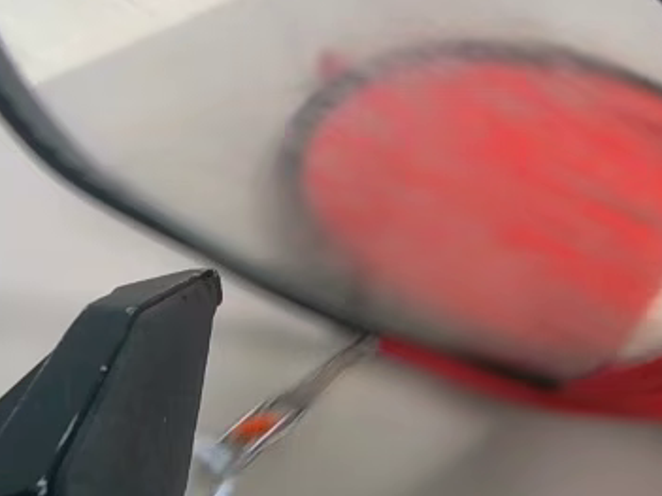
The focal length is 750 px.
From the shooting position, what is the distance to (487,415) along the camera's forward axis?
0.199 metres

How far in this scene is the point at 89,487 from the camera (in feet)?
0.217

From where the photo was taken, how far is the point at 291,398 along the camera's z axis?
20.8cm

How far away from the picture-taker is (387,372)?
21.2cm

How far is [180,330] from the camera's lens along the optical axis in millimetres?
90

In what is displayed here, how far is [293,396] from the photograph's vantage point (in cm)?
20.9

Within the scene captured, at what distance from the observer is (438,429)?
199 millimetres

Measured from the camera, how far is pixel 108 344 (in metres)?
0.075

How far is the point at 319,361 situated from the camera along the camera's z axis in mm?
216
